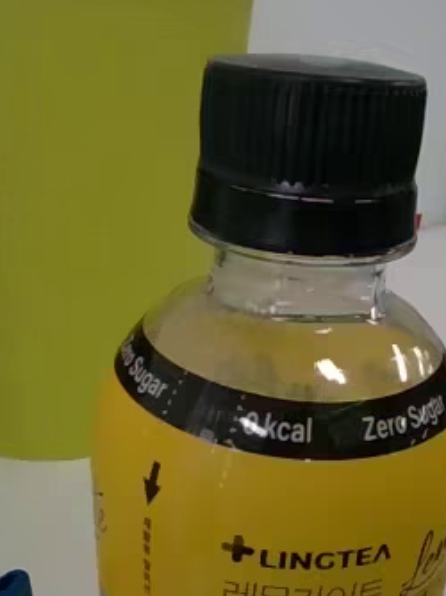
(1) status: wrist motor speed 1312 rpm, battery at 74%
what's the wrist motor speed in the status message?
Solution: 1312 rpm
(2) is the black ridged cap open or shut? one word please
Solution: shut
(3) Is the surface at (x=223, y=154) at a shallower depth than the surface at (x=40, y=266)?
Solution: Yep
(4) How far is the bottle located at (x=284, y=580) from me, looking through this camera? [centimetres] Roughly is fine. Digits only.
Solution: 9
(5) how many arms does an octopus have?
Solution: an octopus has eight arms.
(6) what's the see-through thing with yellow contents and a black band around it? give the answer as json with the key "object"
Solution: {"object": "bottle"}
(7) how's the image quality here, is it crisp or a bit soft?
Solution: it's a bit soft and grainy, though the bigger lettering is still readable.
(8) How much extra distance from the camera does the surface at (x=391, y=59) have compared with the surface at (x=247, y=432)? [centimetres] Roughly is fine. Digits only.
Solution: 57
